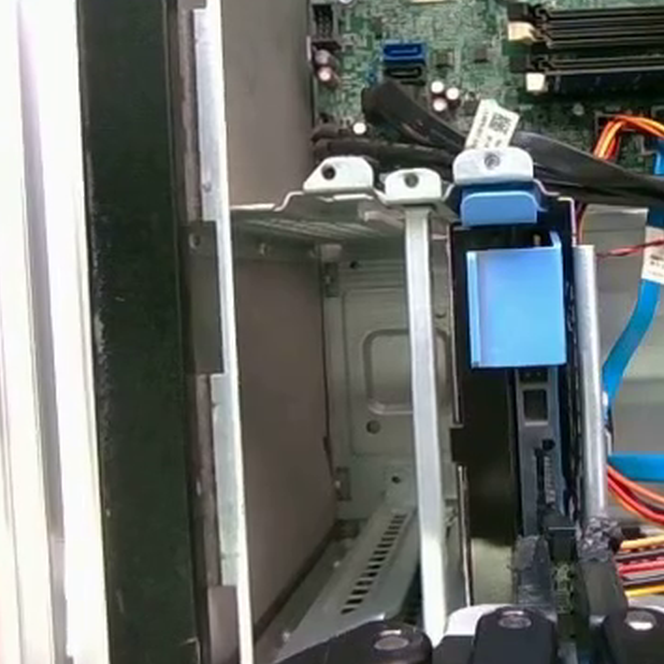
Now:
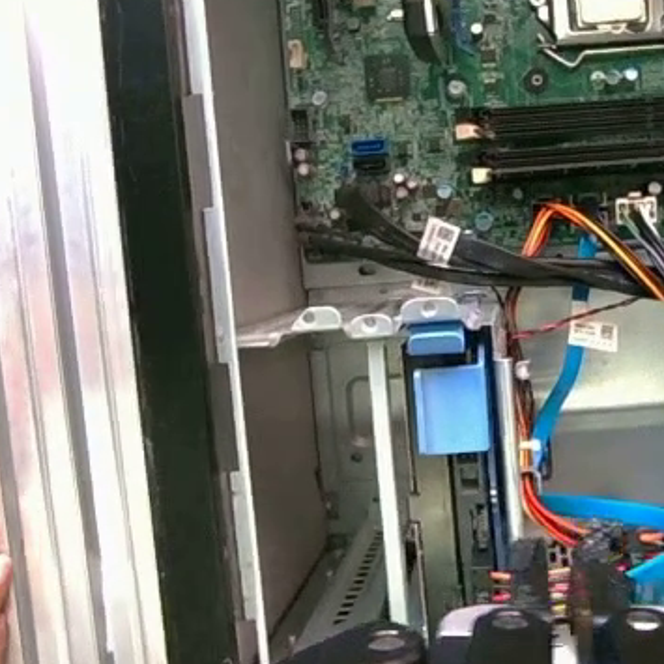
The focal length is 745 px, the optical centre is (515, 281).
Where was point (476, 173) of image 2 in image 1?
[531, 78]
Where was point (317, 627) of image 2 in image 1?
[316, 625]
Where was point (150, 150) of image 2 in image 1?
out of view
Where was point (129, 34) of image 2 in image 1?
out of view
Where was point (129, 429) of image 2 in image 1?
hidden
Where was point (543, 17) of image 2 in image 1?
out of view
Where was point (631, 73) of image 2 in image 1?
out of view
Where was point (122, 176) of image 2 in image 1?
out of view
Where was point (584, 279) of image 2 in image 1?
out of view
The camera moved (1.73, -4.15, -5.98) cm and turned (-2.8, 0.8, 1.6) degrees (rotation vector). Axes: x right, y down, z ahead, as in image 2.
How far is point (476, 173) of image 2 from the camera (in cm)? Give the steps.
Same point in image 1: (531, 78)
Lens distortion: small
With the camera's turn undone = (531, 78) rotated by (2.8, -0.8, -1.6) degrees = (514, 38)
Parallax in y = 38 − 173 = -135 px
Pixels from centre = 38 − 281 = -243 px
Depth = (focal length × move down − pixels from centre × move ahead) ÷ parallax = (745 × (-4.15) − (-243) × (-5.98)) ÷ (-135) = (-3091.75 − 1453.14) ÷ (-135) = -4544.89 ÷ (-135) = 33.7 cm
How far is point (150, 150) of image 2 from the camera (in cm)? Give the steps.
Same point in image 1: out of view, so can't triangulate
Depth ≈ 20.1 cm
